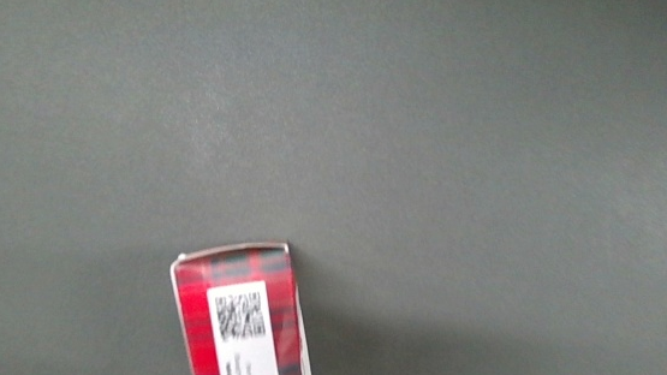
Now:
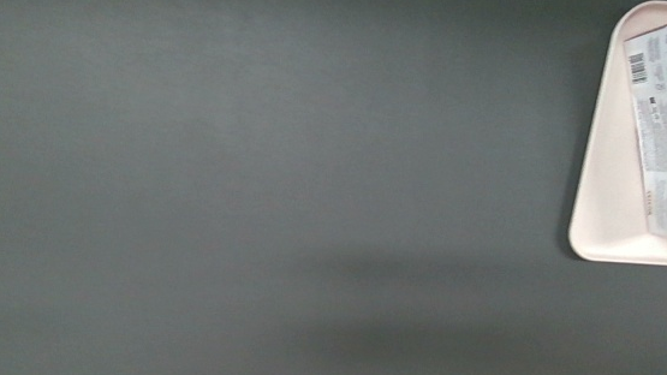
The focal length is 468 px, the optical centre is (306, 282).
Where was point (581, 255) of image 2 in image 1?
out of view
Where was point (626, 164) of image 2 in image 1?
out of view
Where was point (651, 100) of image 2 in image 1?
out of view
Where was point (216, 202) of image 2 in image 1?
[165, 295]
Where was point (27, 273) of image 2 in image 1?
out of view
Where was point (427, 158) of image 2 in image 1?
[601, 265]
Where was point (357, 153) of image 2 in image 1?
[467, 236]
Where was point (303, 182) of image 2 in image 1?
[350, 278]
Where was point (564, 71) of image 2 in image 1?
out of view
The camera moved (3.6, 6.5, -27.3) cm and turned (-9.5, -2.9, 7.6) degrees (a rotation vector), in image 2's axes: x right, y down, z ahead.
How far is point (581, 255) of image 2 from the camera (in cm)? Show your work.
In image 1: out of view, so can't triangulate
Depth ~ 53.9 cm
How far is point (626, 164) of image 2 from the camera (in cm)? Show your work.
In image 1: out of view, so can't triangulate
Depth ~ 51.0 cm
